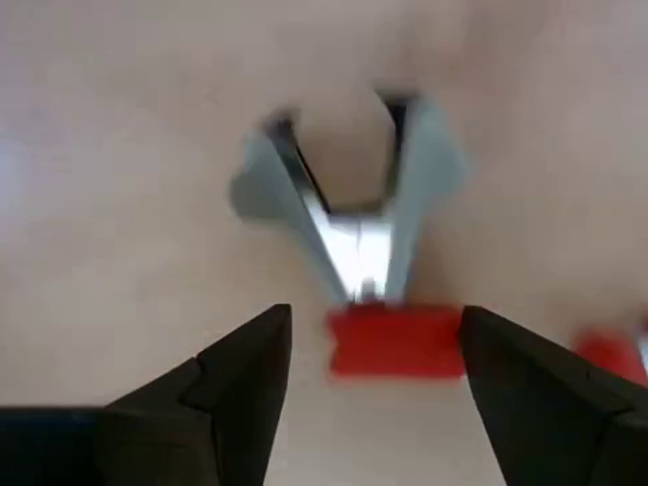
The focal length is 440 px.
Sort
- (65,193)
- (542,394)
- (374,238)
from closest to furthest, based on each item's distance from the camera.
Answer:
(542,394) → (374,238) → (65,193)

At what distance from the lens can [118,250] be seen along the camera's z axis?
13.4 cm

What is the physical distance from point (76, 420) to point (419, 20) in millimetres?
114

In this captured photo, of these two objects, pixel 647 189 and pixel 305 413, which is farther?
pixel 305 413

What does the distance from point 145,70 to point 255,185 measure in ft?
0.145

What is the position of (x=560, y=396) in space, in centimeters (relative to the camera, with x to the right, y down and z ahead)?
(3.6, 2.3, 6.5)

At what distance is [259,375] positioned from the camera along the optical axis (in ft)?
0.254

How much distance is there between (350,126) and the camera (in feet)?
0.389

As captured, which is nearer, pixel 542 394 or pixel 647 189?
pixel 542 394

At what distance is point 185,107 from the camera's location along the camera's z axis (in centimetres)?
12.3

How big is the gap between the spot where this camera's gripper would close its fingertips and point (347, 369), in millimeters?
21

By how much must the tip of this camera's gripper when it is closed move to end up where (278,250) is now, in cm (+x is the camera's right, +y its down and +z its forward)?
(-2.6, -1.8, 1.8)

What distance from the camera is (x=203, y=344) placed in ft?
0.446

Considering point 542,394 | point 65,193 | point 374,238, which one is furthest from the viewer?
point 65,193

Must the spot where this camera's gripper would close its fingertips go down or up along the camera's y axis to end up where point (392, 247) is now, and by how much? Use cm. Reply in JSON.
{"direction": "up", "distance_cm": 1.9}

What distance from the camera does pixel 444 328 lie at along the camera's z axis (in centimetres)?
11.6

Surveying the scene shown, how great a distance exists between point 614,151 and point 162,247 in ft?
0.421

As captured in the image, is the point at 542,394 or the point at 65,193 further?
the point at 65,193

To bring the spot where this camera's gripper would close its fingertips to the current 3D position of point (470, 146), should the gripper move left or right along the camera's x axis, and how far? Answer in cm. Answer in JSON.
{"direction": "right", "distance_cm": 2.6}

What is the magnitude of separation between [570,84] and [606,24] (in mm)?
16

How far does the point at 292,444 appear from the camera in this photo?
0.455 ft

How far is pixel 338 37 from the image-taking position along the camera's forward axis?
0.115 m

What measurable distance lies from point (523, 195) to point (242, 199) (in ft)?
0.255

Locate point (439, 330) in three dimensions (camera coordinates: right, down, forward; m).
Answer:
(0.031, 0.023, 0.116)

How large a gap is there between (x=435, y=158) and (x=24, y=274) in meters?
0.130

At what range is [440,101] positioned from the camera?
4.51 inches

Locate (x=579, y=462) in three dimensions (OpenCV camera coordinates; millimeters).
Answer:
(37, 32, 61)
